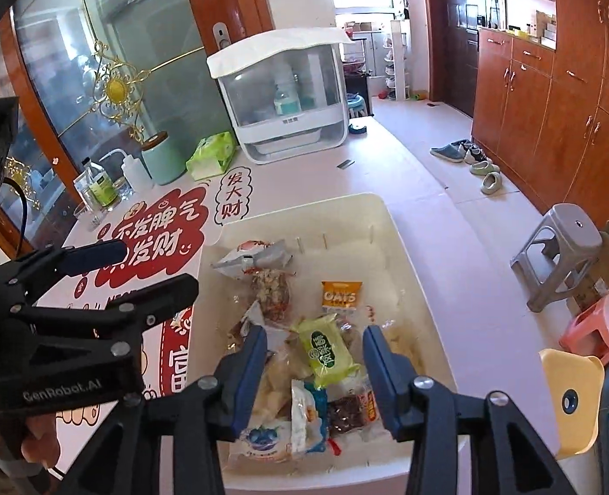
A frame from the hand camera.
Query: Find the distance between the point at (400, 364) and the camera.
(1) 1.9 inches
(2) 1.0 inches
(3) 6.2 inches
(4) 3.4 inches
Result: (4)
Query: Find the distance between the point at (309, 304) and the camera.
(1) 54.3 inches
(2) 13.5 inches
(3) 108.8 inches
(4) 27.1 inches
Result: (2)
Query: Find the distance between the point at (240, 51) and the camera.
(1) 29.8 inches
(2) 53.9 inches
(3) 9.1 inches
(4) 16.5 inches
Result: (4)
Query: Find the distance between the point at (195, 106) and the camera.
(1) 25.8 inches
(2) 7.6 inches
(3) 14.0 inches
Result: (1)
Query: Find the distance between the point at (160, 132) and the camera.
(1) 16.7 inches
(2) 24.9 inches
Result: (2)
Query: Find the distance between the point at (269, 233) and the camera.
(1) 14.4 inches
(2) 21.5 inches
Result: (1)
